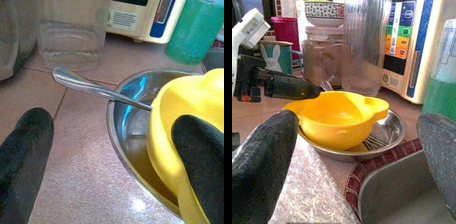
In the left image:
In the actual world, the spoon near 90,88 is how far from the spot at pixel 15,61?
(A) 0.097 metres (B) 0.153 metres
(A)
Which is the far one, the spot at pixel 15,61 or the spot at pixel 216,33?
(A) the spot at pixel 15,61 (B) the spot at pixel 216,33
(B)
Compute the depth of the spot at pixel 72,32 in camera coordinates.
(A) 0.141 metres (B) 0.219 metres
(B)
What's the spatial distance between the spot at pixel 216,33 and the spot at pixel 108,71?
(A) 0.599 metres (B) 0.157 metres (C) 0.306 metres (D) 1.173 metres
(B)
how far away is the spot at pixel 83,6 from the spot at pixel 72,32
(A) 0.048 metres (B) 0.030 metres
(B)
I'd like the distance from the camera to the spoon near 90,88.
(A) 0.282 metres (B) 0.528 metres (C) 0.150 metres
(C)
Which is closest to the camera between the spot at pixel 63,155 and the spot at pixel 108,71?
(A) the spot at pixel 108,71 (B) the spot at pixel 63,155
(B)
